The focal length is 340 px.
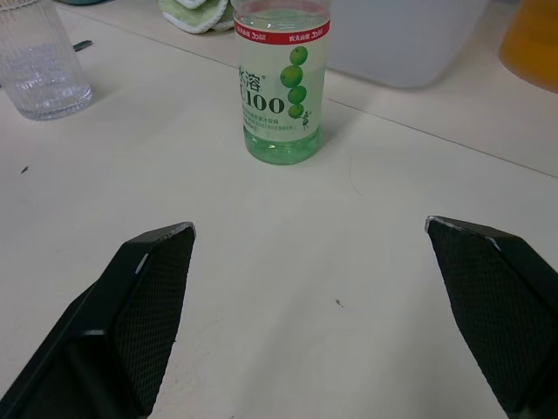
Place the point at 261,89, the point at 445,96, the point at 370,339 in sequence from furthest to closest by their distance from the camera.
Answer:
1. the point at 445,96
2. the point at 261,89
3. the point at 370,339

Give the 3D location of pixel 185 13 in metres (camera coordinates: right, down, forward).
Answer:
(-0.121, -0.250, 0.443)

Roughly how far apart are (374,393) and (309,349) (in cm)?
3.6

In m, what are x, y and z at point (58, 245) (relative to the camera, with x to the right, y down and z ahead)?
(-0.140, 0.025, 0.217)

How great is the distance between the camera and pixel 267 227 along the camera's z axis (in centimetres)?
23.0

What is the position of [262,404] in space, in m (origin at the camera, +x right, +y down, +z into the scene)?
(-0.007, 0.092, 0.158)

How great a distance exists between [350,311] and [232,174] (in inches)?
5.36

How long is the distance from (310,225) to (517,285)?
0.167 meters

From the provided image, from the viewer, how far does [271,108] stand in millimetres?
232

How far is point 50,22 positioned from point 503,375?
0.362 m

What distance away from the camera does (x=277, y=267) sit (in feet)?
0.678

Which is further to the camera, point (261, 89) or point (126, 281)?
point (261, 89)

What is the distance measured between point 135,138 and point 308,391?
0.241m

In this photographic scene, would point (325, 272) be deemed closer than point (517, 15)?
Yes

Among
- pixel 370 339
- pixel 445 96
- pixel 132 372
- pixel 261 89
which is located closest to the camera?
pixel 132 372

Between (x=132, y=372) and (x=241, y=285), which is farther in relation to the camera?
(x=241, y=285)

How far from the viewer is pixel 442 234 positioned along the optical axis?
9.4 cm

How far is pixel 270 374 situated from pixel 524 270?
0.133 meters

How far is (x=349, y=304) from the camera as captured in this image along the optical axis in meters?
0.190

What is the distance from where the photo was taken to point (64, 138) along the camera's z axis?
0.298 m

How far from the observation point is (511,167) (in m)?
0.268

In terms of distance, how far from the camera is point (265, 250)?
0.216 m

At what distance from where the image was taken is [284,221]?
0.233 m
